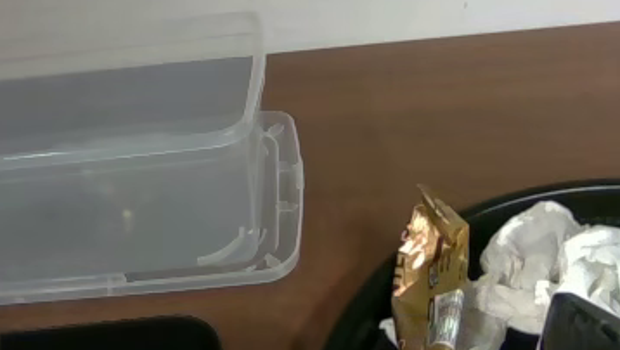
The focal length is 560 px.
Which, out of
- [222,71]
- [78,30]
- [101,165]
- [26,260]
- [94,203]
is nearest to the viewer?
[101,165]

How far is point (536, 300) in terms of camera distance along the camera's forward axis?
0.271m

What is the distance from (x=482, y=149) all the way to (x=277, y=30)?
0.276 meters

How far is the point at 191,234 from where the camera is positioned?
13.18 inches

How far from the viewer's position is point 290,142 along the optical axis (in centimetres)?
45.5

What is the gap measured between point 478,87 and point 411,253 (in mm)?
275

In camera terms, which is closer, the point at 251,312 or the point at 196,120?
the point at 251,312

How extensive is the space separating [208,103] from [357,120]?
0.128 m

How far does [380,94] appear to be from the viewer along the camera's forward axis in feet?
1.704

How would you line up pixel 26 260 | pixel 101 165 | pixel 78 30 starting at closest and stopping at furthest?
pixel 101 165, pixel 26 260, pixel 78 30

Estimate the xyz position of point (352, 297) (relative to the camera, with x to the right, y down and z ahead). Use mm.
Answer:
(22, 63, 301)

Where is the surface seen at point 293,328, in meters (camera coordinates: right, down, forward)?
(-0.009, 0.083, 0.313)

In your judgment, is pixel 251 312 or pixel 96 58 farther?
pixel 96 58

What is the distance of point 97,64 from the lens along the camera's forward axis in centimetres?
45.0

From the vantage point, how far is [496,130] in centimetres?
45.3

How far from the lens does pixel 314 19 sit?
60.0cm

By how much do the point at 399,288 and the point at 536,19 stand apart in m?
0.436

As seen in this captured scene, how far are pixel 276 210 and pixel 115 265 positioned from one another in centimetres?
11.1

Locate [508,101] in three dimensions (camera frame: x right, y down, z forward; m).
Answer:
(0.170, -0.064, 0.490)

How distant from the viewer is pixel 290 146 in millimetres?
453

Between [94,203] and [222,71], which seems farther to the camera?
[222,71]

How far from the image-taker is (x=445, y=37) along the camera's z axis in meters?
0.612

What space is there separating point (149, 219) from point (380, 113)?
242mm
